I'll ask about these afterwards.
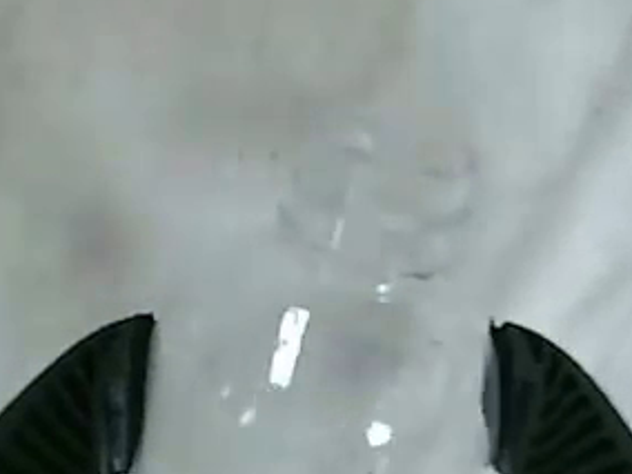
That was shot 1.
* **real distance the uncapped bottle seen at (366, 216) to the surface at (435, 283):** 1.4 centimetres.
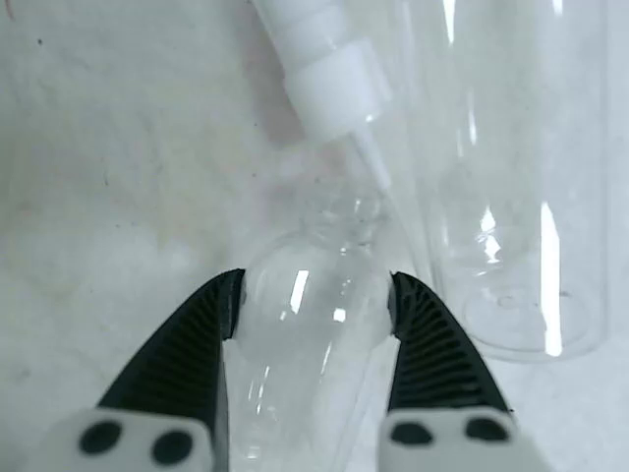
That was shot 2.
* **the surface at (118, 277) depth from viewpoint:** 13.0 centimetres.
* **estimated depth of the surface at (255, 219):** 12.4 centimetres.
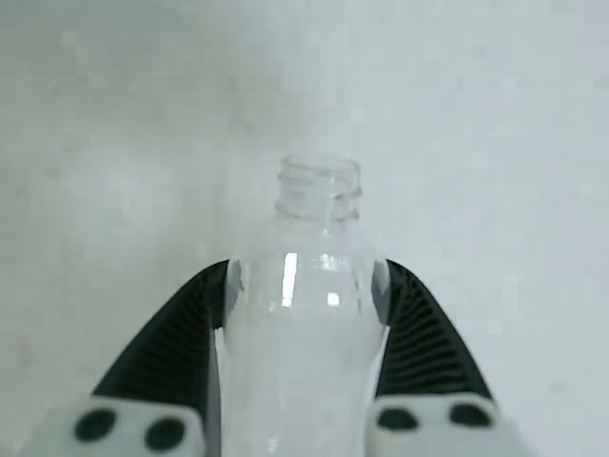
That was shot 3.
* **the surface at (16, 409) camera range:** 19.6 centimetres.
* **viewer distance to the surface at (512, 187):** 17.1 centimetres.
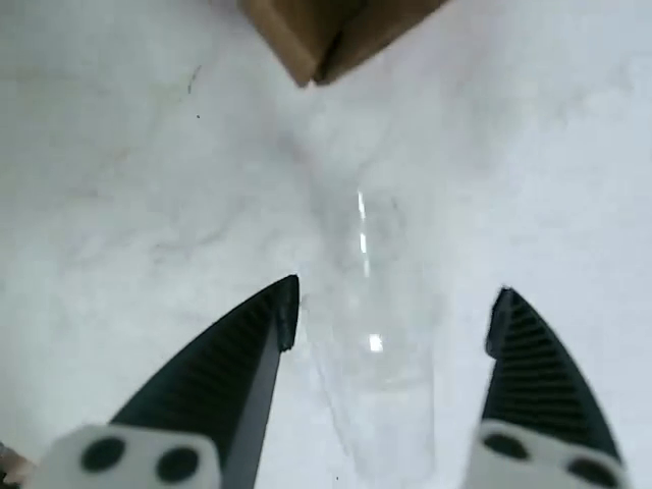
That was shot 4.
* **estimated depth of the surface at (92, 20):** 12.2 centimetres.
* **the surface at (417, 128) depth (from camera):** 13.6 centimetres.
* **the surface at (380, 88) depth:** 13.1 centimetres.
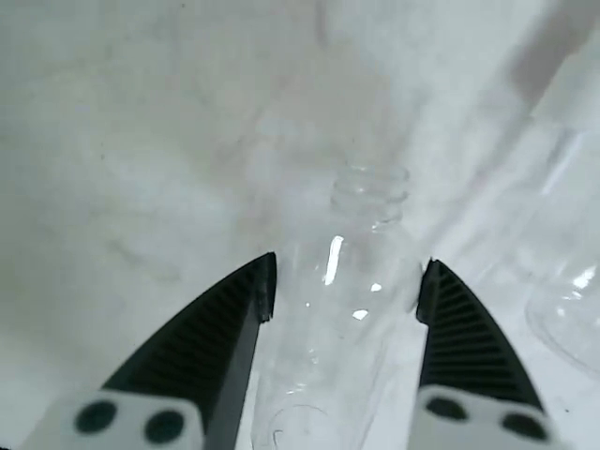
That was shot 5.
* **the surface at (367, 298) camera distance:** 15.6 centimetres.
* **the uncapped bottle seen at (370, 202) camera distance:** 13.9 centimetres.
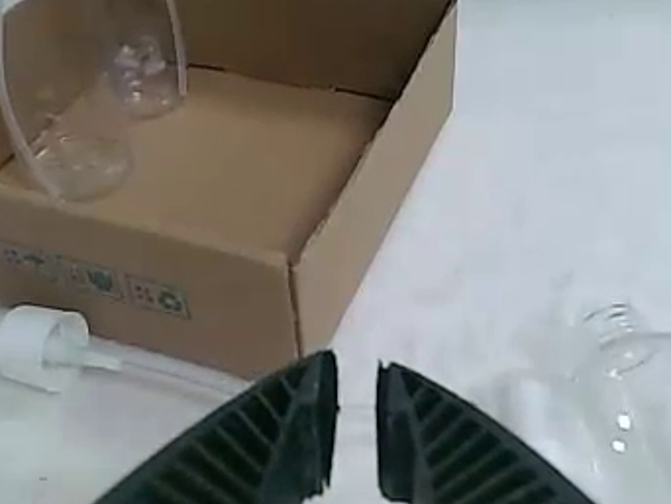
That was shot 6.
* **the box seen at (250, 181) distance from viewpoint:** 32.5 centimetres.
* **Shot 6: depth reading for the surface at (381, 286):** 28.5 centimetres.
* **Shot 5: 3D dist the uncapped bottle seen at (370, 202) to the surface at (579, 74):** 6.8 centimetres.
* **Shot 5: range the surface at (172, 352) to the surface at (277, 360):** 8.5 centimetres.
